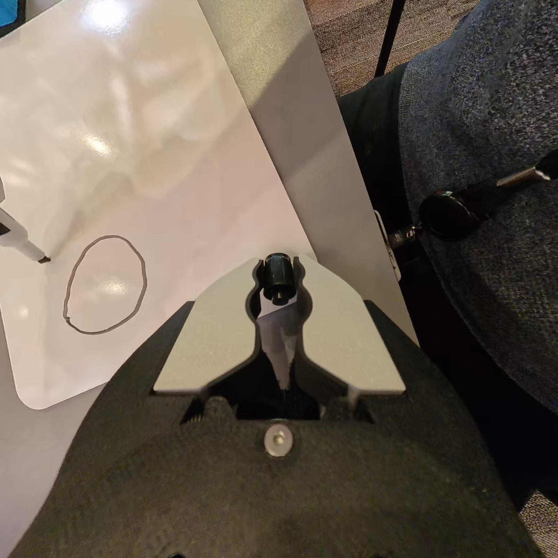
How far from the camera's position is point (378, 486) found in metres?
0.043

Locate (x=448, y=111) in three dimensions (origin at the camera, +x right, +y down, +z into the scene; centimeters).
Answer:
(10.1, -10.0, 14.0)

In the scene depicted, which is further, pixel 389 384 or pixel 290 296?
pixel 290 296

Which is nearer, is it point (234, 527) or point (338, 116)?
point (234, 527)

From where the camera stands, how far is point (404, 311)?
0.135 metres

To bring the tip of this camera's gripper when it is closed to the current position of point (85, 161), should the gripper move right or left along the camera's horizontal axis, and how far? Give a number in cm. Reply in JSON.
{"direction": "left", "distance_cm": 15.2}

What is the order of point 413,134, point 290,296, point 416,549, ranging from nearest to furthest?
point 416,549, point 290,296, point 413,134

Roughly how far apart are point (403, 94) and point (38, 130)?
12.28 inches

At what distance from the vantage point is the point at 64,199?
0.594 feet

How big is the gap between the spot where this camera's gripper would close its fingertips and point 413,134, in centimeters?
14.8

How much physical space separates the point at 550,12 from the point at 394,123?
0.141m

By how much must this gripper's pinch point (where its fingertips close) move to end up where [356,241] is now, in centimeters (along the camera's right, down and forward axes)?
(4.7, -1.2, 0.1)

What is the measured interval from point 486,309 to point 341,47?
135.4 cm

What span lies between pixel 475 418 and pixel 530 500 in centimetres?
98.7

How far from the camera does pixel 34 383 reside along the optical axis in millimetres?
166

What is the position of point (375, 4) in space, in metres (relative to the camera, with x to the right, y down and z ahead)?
(0.419, -1.189, 1.014)

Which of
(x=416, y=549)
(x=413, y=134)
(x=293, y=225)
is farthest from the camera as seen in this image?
(x=413, y=134)

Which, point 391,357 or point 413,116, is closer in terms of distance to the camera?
point 391,357

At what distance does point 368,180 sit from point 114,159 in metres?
0.224

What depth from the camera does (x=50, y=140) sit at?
7.50 inches

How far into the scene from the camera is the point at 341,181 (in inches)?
5.91

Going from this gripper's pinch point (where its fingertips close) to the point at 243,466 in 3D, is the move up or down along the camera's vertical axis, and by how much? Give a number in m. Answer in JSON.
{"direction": "down", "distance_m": 0.047}

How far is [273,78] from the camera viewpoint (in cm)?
16.6

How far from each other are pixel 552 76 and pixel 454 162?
0.162 feet

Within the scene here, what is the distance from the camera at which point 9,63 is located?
0.208 m

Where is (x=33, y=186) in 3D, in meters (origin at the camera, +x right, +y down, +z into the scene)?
(-0.197, -0.074, 0.188)

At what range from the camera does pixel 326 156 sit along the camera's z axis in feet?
0.504
